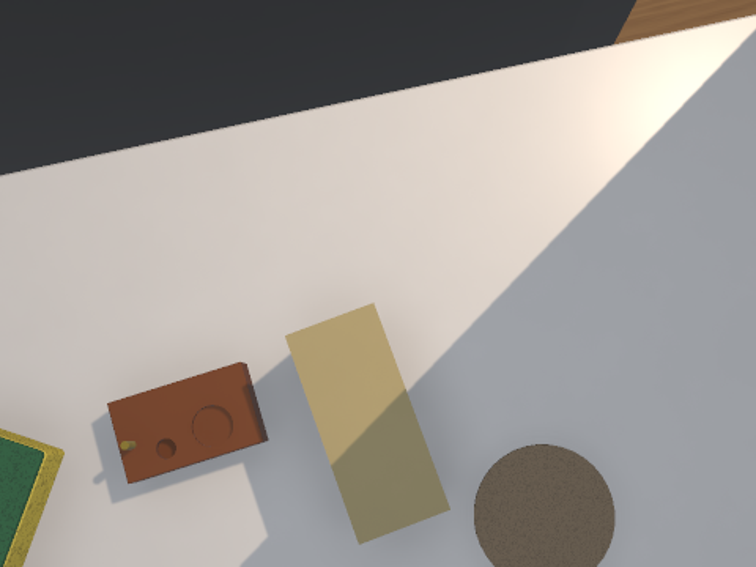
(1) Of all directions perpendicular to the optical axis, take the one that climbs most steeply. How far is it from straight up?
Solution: 81°
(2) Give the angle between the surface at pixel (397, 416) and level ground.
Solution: 0°
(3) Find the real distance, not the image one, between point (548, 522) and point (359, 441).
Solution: 14.1 centimetres
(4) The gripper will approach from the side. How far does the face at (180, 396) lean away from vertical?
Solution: 90°
